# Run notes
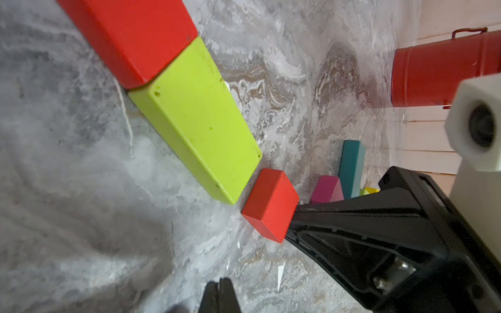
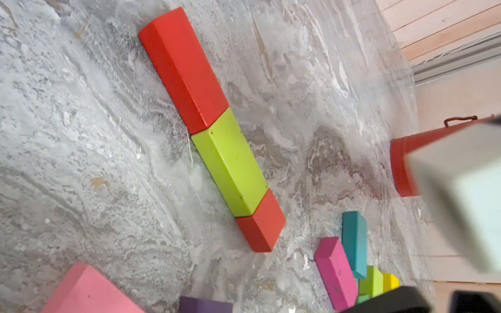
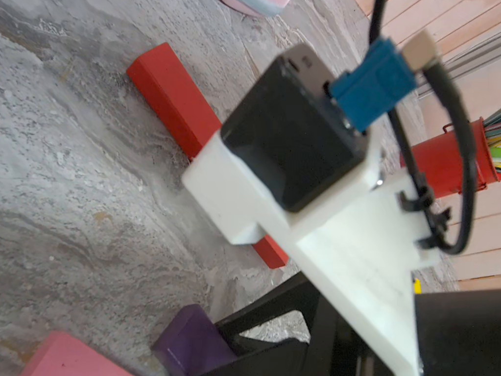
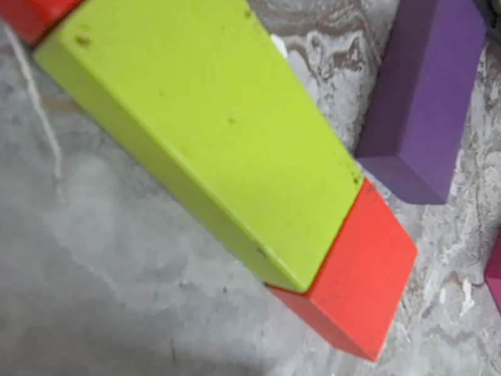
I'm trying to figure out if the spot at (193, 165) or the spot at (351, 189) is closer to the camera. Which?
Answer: the spot at (193, 165)
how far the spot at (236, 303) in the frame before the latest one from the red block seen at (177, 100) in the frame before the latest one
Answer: 11.9 cm
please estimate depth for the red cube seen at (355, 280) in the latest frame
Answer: 9.1 cm
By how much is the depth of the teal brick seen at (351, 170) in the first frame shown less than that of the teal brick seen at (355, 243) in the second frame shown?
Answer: 9.0 cm
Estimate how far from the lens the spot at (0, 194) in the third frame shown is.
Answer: 12.9 cm
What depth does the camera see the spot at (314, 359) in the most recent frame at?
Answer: 10.5 cm
